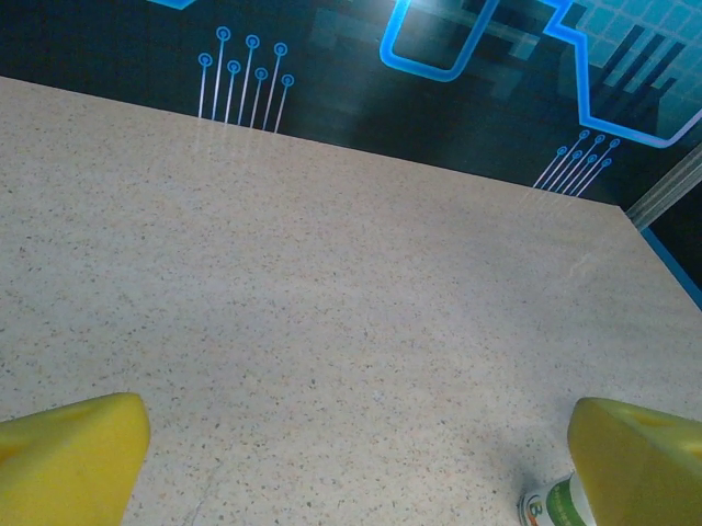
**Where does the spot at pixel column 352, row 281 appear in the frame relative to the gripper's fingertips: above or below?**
above

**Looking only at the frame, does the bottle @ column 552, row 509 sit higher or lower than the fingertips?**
lower

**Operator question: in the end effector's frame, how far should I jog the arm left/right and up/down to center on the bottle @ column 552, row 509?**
164 millimeters right and 271 millimeters down

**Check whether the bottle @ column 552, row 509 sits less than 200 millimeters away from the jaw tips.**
no

